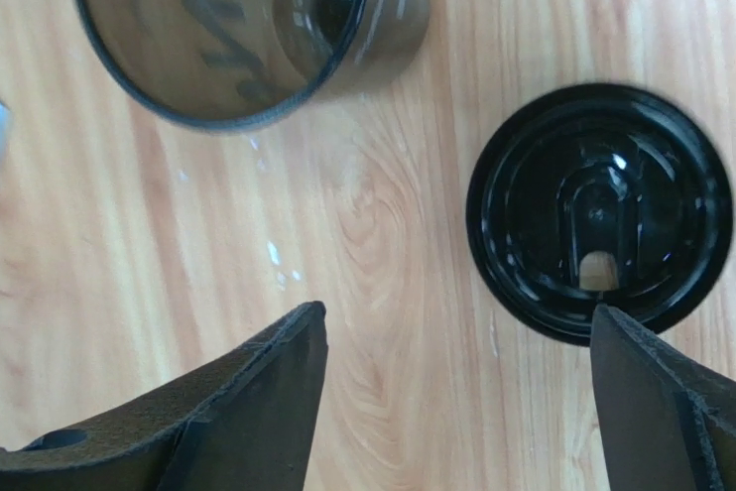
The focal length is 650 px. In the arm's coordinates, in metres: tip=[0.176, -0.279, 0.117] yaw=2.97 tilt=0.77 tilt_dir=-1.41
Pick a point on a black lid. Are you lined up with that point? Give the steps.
Black lid: at (598, 208)
Going straight down, the gripper lands at: (537, 258)
Gap right in the image ≈ 0.021 m
Gap up in the image ≈ 0.019 m
Image right, in the arm's axes = (cos(yaw), sin(yaw)) = (cos(2.97), sin(2.97)) = (-0.985, 0.171)
Image up, in the arm's axes = (-sin(yaw), cos(yaw)) = (-0.171, -0.985)
Move = gap right × image right + gap up × image up = 0.021 × (-0.985, 0.171) + 0.019 × (-0.171, -0.985) = (-0.024, -0.015) m
Goal = tip + move = (0.176, -0.279) + (-0.024, -0.015) = (0.152, -0.294) m
Length of the move = √((-0.024)² + (-0.015)²) = 0.028 m
Lined up (within 0.02 m)? 0.028 ≥ 0.02, so no
